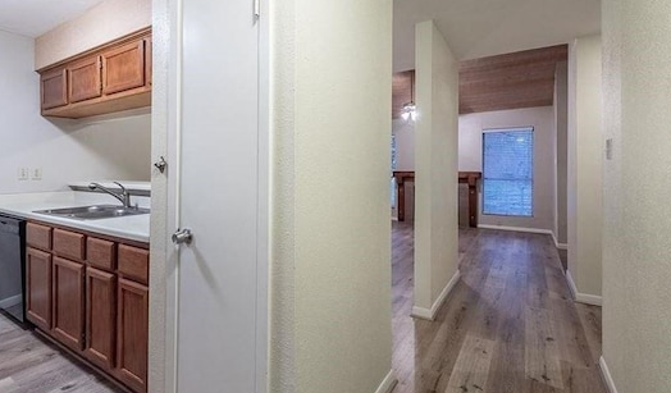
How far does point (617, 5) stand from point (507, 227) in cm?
601

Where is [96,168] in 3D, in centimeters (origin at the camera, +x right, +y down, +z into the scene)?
(-236, -28, 326)

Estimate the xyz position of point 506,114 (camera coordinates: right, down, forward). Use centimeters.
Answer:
(331, -162, 708)

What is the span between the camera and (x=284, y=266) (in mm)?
1177

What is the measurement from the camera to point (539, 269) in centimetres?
431

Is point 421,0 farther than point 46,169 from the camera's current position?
No

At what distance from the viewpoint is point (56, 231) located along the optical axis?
6.86 ft

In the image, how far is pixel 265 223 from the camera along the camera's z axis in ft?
3.88

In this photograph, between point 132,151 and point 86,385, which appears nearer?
point 86,385

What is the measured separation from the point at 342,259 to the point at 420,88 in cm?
183

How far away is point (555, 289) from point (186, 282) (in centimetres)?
352

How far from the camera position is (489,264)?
14.9 feet

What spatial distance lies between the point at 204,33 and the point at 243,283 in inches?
38.1

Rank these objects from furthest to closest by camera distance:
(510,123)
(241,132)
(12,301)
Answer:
(510,123)
(12,301)
(241,132)

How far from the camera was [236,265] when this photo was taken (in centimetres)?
127

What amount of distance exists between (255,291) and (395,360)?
1.38m

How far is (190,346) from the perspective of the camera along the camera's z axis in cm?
142

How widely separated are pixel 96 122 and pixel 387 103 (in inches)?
113

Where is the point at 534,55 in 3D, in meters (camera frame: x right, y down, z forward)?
(2.29, -1.64, 4.19)

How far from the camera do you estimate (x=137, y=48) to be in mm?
2174

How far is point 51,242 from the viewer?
213 centimetres

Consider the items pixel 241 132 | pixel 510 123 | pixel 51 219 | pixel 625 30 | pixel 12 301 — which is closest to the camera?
pixel 241 132

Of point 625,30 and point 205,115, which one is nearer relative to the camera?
point 205,115
